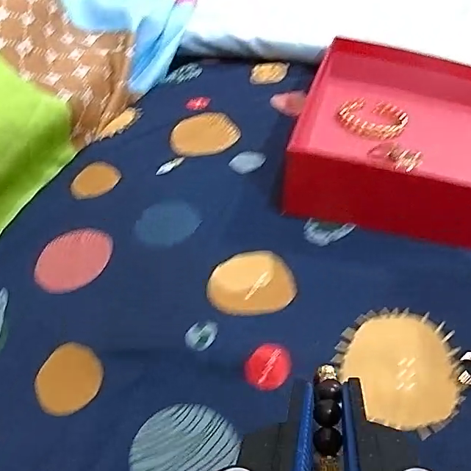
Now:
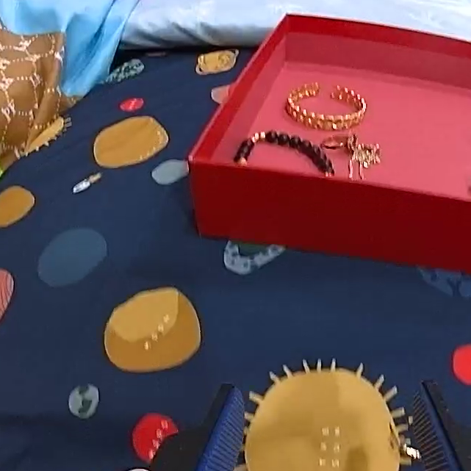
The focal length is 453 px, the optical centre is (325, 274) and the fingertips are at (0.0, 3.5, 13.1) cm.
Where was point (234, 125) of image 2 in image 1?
[315, 123]
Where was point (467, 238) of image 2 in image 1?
out of view
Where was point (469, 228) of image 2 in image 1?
out of view
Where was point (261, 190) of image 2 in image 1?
[341, 177]
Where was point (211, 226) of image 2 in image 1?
[294, 205]
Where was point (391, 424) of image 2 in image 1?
[450, 358]
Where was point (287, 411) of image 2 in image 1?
[373, 346]
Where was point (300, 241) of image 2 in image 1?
[367, 221]
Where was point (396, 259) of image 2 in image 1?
[442, 239]
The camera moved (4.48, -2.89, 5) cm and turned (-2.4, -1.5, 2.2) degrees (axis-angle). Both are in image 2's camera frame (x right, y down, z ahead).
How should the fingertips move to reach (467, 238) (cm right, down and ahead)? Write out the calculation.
In image 1: out of view, so can't triangulate
Estimated depth ≈ 20.8 cm
Right of the camera ≈ 6.8 cm
Down from the camera ≈ -1.7 cm
From the fingertips = (right, down, depth) − fingertips = (6.8, -1.7, 20.8) − (0.0, 3.5, 13.1) = (6.8, -5.2, 7.7) cm
Between the fingers? no
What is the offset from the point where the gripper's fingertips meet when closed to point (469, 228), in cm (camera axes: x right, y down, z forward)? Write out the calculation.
In image 1: out of view, so can't triangulate
Estimated depth ≈ 20.4 cm
Right of the camera ≈ 6.7 cm
Down from the camera ≈ -2.1 cm
From the fingertips = (right, down, depth) − fingertips = (6.7, -2.1, 20.4) − (0.0, 3.5, 13.1) = (6.7, -5.6, 7.3) cm
Between the fingers? no
